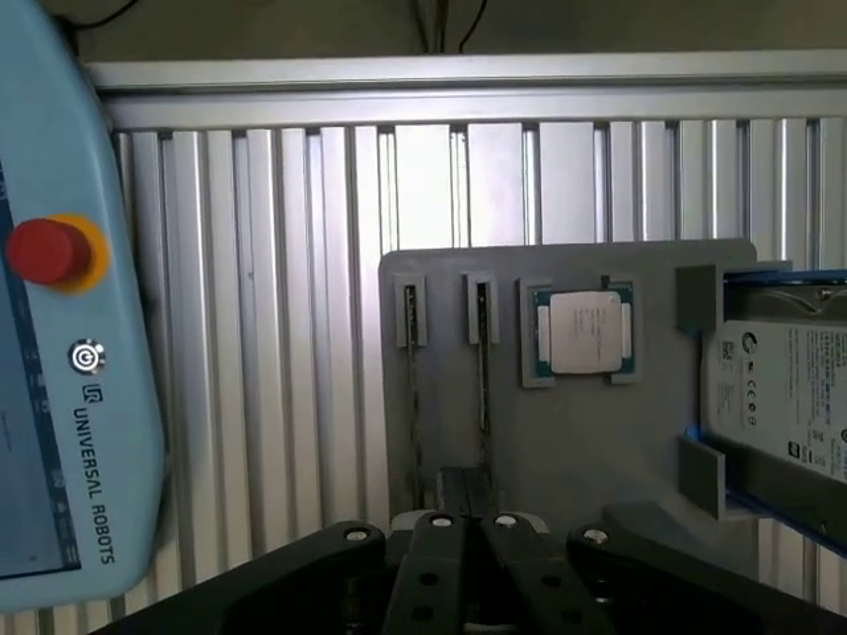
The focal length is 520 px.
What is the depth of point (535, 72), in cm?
28.4
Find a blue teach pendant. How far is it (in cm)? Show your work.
Pixel: (66, 398)
Edges: (82, 74), (82, 601)
Apparent size = 601 - 74 = 527 px
Physical size: about 25.7 cm
Distance = focal length * physical size / apparent size = 520 * 25.7 / 527 = 25.4 cm
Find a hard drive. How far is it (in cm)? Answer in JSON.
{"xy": [788, 398], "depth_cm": 21.7}
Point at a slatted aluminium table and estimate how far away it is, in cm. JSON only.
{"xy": [266, 332], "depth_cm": 28.8}
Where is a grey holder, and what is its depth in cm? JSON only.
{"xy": [569, 451], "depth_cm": 28.6}
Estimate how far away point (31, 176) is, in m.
0.24
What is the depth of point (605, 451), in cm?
28.7
